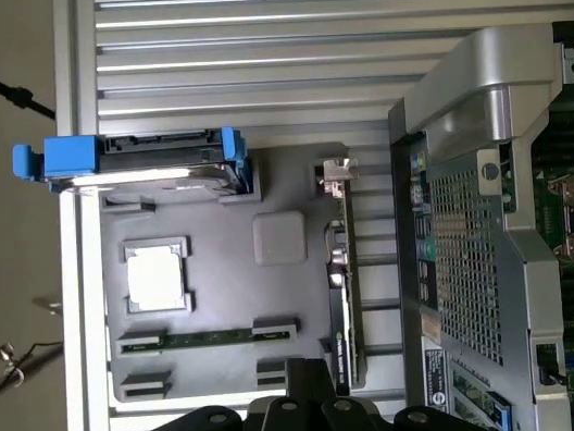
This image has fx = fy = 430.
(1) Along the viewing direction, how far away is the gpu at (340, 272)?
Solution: 29.5 cm
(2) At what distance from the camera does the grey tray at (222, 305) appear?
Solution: 36.6 cm
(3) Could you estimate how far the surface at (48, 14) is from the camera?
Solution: 125.6 cm
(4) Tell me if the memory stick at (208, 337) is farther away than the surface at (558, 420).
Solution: yes
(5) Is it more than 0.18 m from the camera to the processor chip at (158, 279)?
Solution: yes
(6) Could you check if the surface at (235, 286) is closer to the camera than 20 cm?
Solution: no
